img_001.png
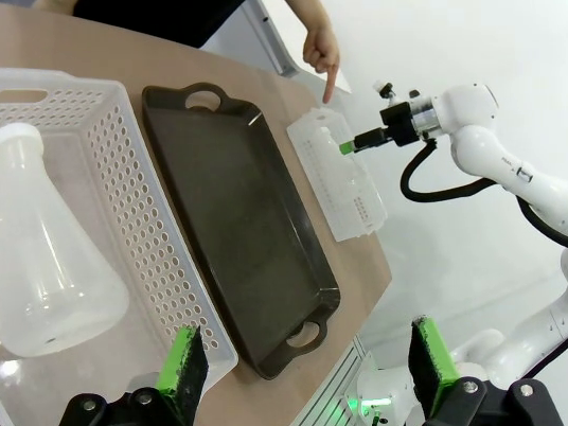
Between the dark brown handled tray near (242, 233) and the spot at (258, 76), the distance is 16 inches.
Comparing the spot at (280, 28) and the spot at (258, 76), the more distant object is the spot at (280, 28).
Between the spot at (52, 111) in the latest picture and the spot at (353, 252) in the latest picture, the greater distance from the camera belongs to the spot at (353, 252) in the latest picture.
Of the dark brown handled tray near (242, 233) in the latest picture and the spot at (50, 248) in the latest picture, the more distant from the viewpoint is the dark brown handled tray near (242, 233) in the latest picture.
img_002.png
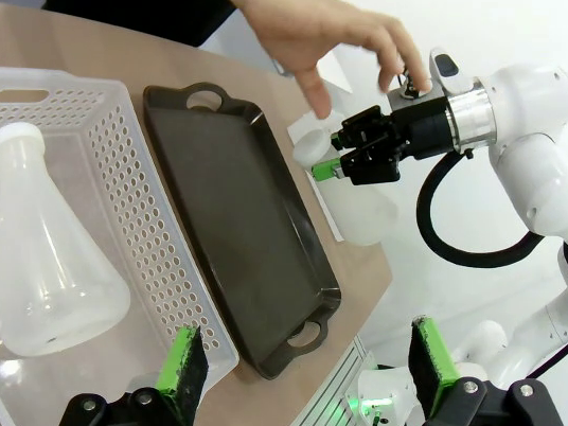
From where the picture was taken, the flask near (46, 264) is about 9 inches away.
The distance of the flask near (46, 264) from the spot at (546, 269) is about 74 inches.
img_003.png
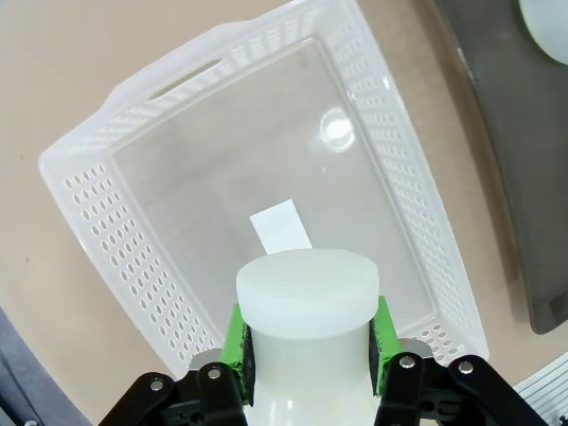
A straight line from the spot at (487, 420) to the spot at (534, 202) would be 11 inches long.
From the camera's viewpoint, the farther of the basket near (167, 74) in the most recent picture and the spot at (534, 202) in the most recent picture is the spot at (534, 202) in the most recent picture.
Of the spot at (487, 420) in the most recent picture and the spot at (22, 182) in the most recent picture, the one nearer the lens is the spot at (487, 420) in the most recent picture.
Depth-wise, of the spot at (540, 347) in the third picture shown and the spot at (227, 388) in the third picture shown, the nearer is the spot at (227, 388) in the third picture shown.
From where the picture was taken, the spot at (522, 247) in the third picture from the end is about 59 inches away.
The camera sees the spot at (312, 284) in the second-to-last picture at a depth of 25 inches.
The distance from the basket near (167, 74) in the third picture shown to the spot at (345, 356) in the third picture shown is 7 inches.
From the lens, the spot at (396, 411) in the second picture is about 34 inches away.
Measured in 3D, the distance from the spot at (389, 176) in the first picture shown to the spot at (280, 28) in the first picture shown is 35 inches.
